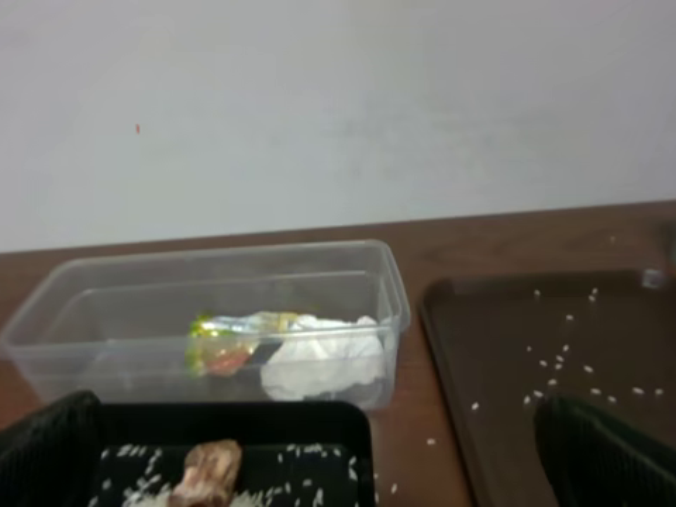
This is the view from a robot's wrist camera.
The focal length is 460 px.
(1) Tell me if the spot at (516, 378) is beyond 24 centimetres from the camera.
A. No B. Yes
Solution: B
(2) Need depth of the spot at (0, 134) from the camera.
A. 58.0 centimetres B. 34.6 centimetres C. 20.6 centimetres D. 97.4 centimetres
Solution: A
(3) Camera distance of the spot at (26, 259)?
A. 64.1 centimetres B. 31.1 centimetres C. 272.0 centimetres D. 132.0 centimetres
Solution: A
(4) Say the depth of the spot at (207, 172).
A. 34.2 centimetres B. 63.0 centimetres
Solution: B
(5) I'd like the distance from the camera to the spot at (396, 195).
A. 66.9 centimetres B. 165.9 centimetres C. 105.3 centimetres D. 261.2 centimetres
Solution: A
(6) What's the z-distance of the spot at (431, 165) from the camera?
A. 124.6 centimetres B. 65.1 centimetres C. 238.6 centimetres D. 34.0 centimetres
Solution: B
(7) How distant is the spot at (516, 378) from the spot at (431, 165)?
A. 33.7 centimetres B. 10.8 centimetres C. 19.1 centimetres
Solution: A
